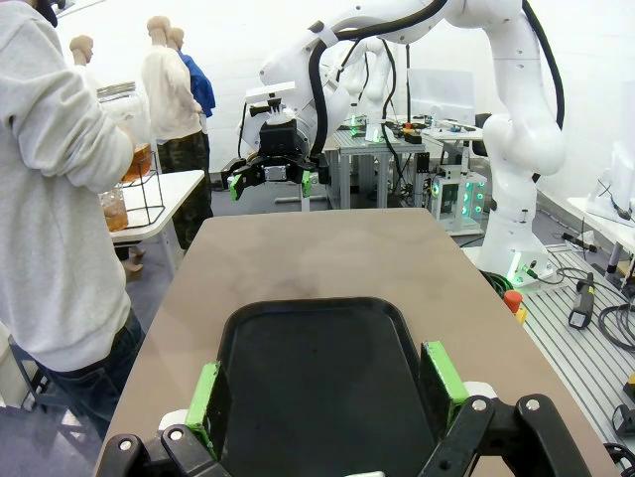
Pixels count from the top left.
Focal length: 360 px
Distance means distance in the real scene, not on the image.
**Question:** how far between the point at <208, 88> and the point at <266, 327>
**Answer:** 2.44 m

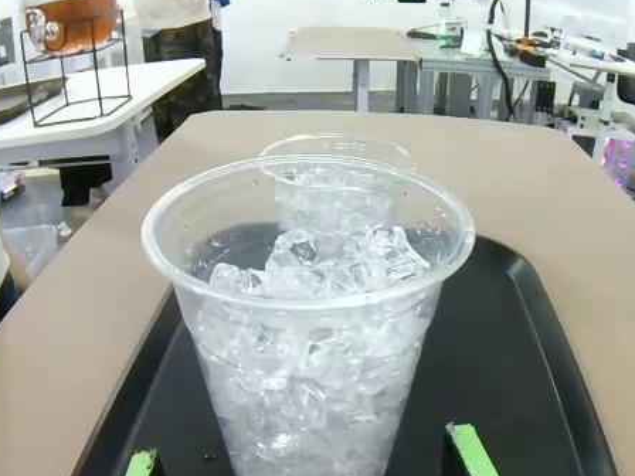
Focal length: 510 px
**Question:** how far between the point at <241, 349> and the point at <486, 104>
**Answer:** 2.43 m

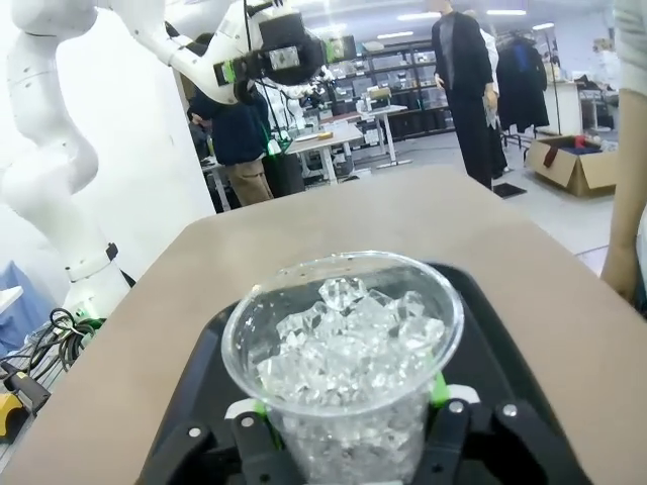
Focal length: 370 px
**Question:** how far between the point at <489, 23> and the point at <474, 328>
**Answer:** 6.95 m

